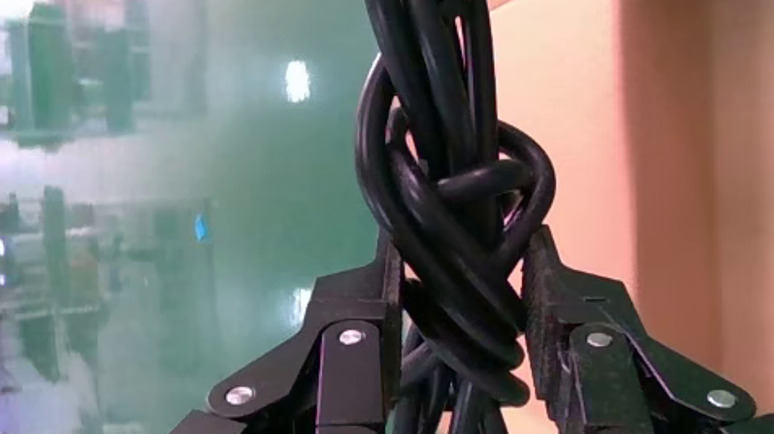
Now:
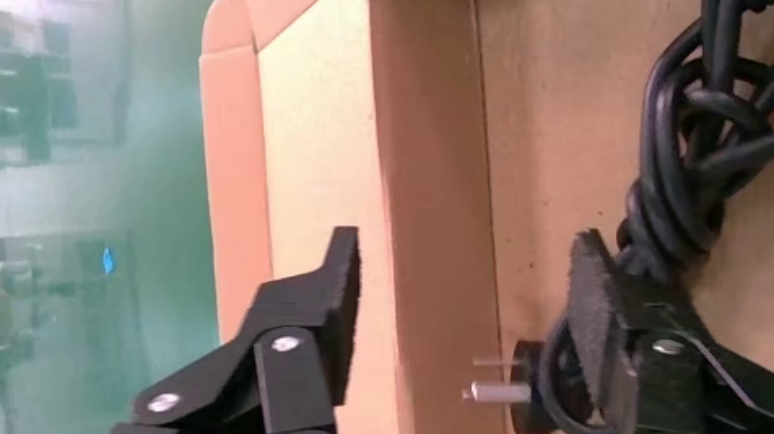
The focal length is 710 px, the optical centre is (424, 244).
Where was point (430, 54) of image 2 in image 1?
[665, 31]
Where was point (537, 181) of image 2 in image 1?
[766, 150]
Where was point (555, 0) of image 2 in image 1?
out of view
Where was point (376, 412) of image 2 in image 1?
hidden
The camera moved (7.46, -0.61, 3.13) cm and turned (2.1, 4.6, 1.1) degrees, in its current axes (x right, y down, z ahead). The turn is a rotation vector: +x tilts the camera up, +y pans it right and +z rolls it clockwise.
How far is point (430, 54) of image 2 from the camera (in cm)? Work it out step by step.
Match in image 1: (665, 31)
Lens distortion: small
With the camera's turn undone = (665, 31) rotated by (-2.1, -4.6, -1.1) degrees = (597, 60)
Disparity in x = 597 − 430 = 167 px
Pixels from centre = 597 − 424 = 173 px
Depth = (focal length × move right − pixels from centre × move ahead) ÷ disparity = (710 × 7.46 − 173 × 3.13) ÷ 167 = (5296.6 − 541.49) ÷ 167 = 4755.11 ÷ 167 = 28.5 cm
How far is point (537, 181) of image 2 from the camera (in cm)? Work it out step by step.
Match in image 1: (766, 150)
Lens distortion: small
With the camera's turn undone = (766, 150) rotated by (-2.1, -4.6, -1.1) degrees = (695, 173)
Disparity in x = 695 − 537 = 158 px
Pixels from centre = 695 − 424 = 271 px
Depth = (focal length × move right − pixels from centre × move ahead) ÷ disparity = (710 × 7.46 − 271 × 3.13) ÷ 158 = (5296.6 − 848.23) ÷ 158 = 4448.37 ÷ 158 = 28.2 cm
